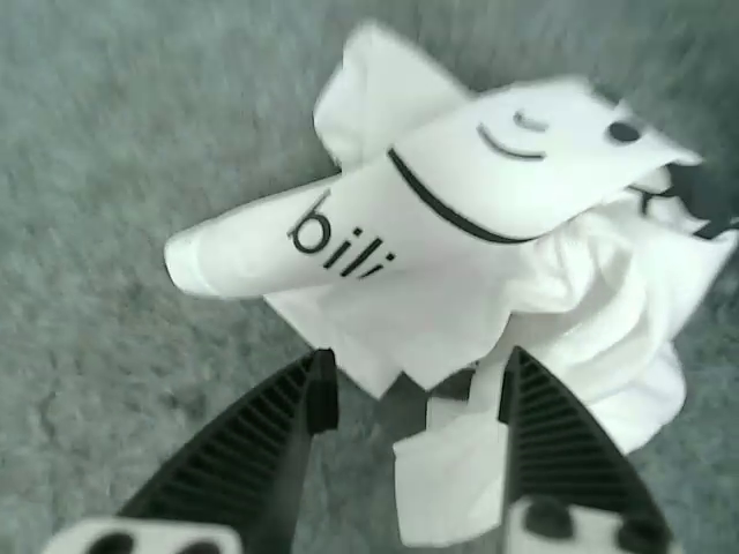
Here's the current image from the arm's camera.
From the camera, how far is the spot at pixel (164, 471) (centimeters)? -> Approximately 9 centimeters
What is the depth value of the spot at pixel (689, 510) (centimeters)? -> Approximately 21 centimeters
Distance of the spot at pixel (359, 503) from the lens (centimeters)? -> Approximately 21 centimeters
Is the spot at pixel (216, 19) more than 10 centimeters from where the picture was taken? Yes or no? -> Yes
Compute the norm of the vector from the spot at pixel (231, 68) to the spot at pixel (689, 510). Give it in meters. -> Approximately 0.27 meters
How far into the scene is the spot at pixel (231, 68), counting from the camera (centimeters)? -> Approximately 23 centimeters
